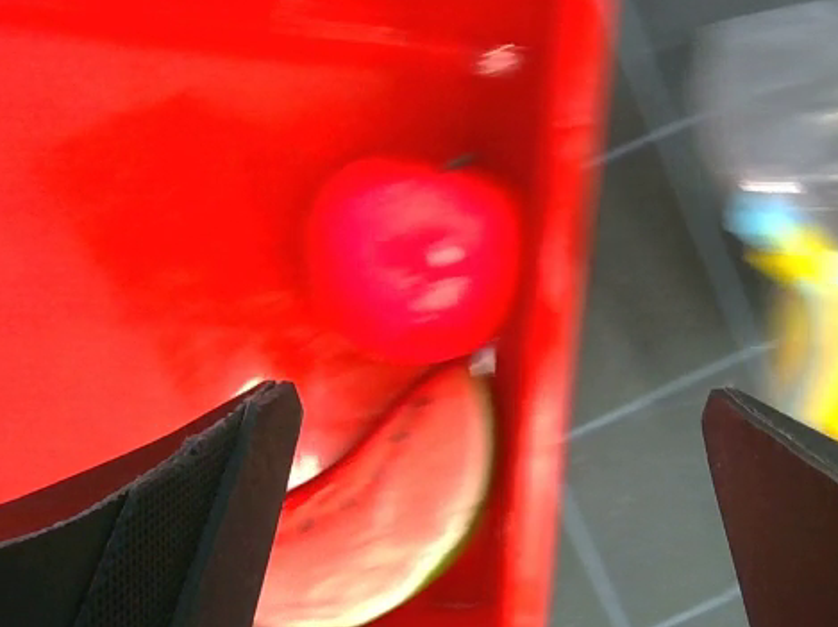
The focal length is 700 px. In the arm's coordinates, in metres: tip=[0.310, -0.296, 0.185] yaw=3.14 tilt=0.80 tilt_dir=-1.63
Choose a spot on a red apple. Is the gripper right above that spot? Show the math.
Red apple: pixel (413, 258)
Spot straight below the gripper: (484, 342)
Offset right in the image: about -0.025 m
Offset up in the image: about 0.031 m
Image right, in the arm's axes = (cos(yaw), sin(yaw)) = (cos(3.14), sin(3.14)) = (-1.000, 0.002)
Image up, in the arm's axes = (-sin(yaw), cos(yaw)) = (-0.002, -1.000)
Move = offset right * image right + offset up * image up = -0.025 * (-1.000, 0.002) + 0.031 * (-0.002, -1.000) = (0.025, -0.031) m
New position = tip + move = (0.310, -0.296) + (0.025, -0.031) = (0.335, -0.327) m
Distance to move = sqrt(0.025^2 + (-0.031)^2) = 0.040 m
Lined up (within 0.02 m)? 0.040 >= 0.02, so no
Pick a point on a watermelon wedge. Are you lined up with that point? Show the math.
Watermelon wedge: pixel (390, 509)
Spot straight below the gripper: (484, 342)
Offset right in the image: about -0.039 m
Offset up in the image: about -0.073 m
Image right, in the arm's axes = (cos(yaw), sin(yaw)) = (cos(3.14), sin(3.14)) = (-1.000, 0.002)
Image up, in the arm's axes = (-sin(yaw), cos(yaw)) = (-0.002, -1.000)
Move = offset right * image right + offset up * image up = -0.039 * (-1.000, 0.002) + (-0.073) * (-0.002, -1.000) = (0.039, 0.073) m
New position = tip + move = (0.310, -0.296) + (0.039, 0.073) = (0.349, -0.223) m
Distance to move = sqrt(0.039^2 + 0.073^2) = 0.083 m
Lined up (within 0.02 m)? 0.083 >= 0.02, so no
